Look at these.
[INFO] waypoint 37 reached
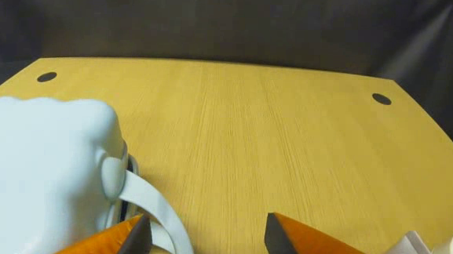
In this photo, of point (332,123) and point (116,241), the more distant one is point (332,123).
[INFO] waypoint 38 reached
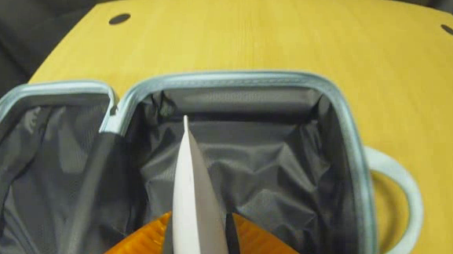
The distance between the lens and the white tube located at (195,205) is 10.1cm.
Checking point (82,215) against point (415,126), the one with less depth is point (82,215).
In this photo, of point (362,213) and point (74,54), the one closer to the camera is point (362,213).
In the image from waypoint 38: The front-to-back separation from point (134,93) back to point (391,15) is 22.8cm.
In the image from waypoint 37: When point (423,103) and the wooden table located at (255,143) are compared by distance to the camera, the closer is the wooden table located at (255,143).
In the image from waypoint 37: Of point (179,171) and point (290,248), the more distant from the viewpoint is point (179,171).
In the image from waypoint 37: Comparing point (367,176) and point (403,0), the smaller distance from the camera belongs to point (367,176).
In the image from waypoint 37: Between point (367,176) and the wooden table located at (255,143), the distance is 19.1cm.
